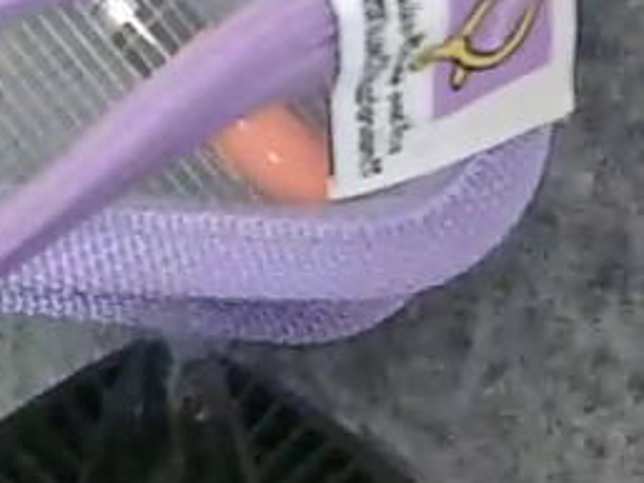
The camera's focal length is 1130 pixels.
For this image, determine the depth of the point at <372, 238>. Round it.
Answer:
I'd estimate 12 cm.
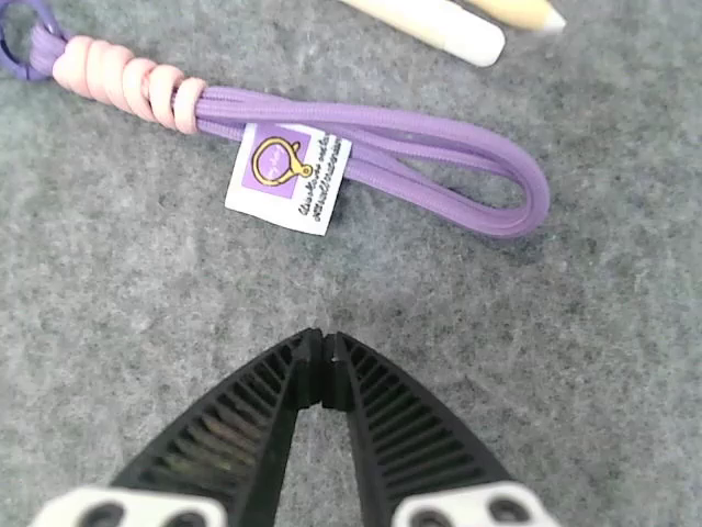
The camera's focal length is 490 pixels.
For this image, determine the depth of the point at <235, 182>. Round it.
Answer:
I'd estimate 14 cm.
